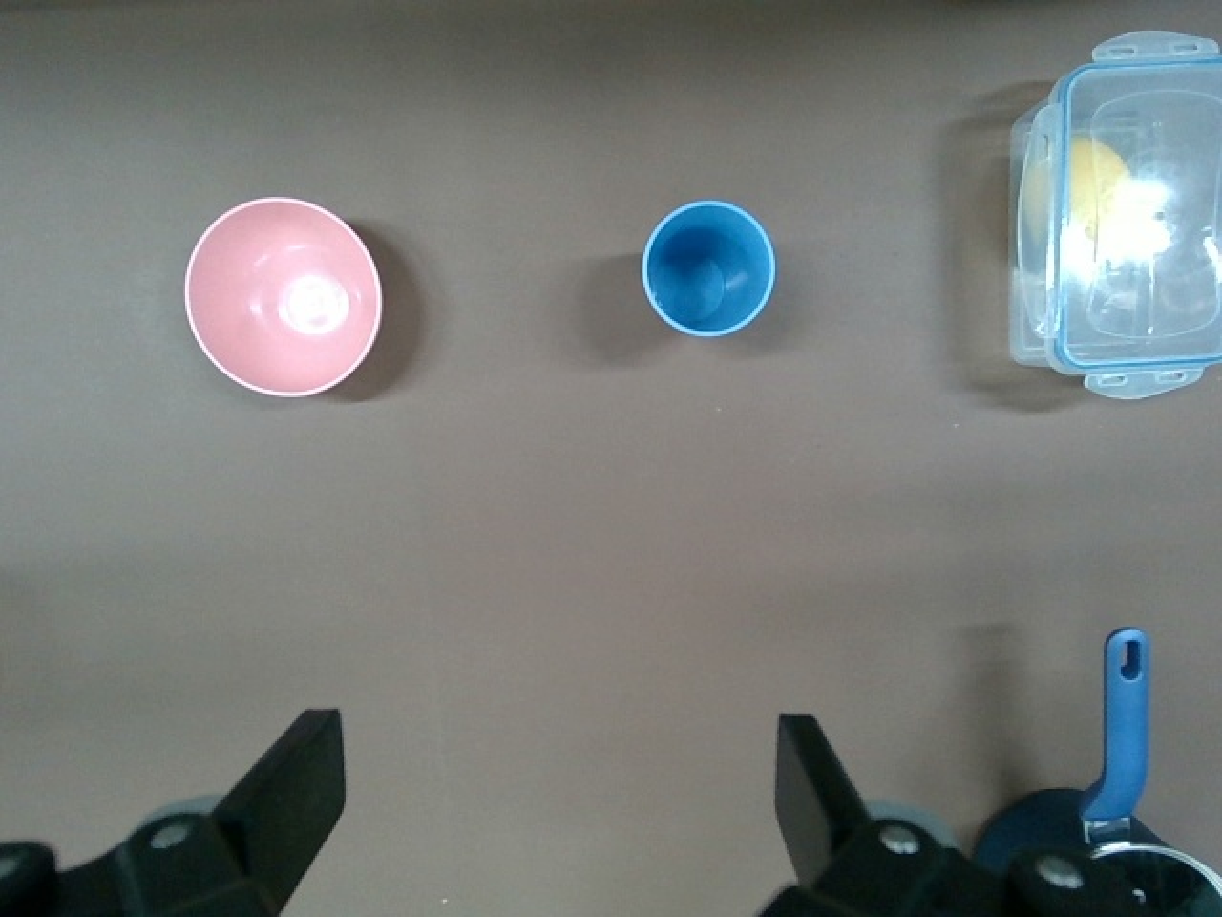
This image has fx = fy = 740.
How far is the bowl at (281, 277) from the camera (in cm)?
51.3
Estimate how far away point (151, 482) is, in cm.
57.8
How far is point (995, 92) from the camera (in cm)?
55.4
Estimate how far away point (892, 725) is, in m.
0.62
